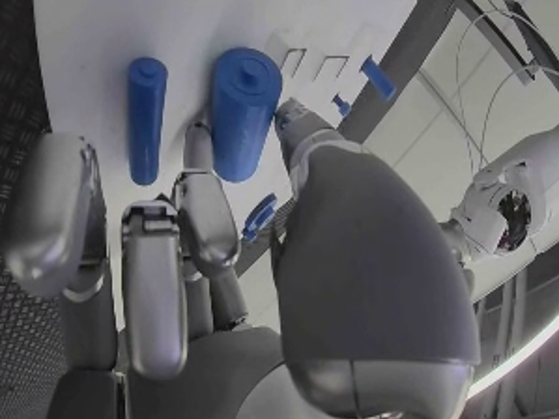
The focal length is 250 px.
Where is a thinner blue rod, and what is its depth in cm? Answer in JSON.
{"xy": [146, 120], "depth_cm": 8.7}
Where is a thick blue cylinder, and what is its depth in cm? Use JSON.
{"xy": [242, 111], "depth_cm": 11.1}
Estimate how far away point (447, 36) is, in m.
1.109
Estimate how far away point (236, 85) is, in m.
0.109
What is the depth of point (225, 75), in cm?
10.9
